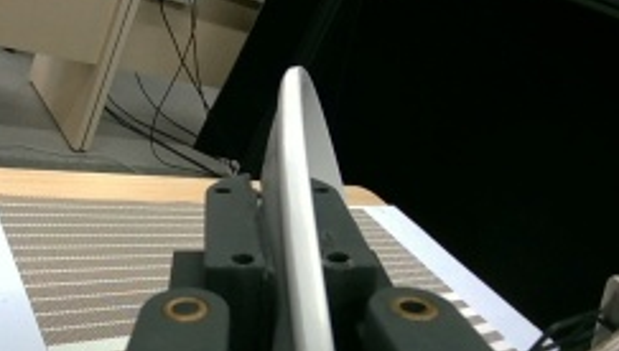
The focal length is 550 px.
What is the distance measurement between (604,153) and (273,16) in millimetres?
925

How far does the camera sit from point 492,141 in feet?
4.624

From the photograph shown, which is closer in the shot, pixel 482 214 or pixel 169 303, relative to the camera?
pixel 169 303

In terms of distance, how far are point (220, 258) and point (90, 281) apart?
317 mm

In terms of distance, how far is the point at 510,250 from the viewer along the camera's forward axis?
4.459 feet

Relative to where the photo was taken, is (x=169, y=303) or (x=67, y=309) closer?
(x=169, y=303)

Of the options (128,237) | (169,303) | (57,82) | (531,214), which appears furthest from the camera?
(57,82)

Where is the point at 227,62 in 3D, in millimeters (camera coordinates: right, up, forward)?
(-295, 404, 1961)

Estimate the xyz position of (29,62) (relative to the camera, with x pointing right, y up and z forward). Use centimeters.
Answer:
(-124.9, 51.0, 231.8)

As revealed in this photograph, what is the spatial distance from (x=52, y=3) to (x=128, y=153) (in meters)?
0.643

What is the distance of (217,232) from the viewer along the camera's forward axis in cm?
9.1

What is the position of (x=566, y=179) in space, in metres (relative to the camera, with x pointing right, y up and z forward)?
(0.553, -0.010, 1.301)

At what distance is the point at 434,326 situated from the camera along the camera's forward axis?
71mm

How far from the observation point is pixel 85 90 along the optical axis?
1.793m

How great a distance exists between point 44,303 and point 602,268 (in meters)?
1.202

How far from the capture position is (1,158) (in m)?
1.594

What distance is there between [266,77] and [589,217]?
0.964 m

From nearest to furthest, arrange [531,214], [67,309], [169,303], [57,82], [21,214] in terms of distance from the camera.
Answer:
[169,303]
[67,309]
[21,214]
[531,214]
[57,82]

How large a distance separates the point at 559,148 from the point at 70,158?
1.428 meters

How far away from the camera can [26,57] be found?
2.352 meters

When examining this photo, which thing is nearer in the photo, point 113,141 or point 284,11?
point 284,11

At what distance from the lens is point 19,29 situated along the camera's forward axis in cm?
150.5

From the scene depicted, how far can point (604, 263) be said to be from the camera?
1243 millimetres
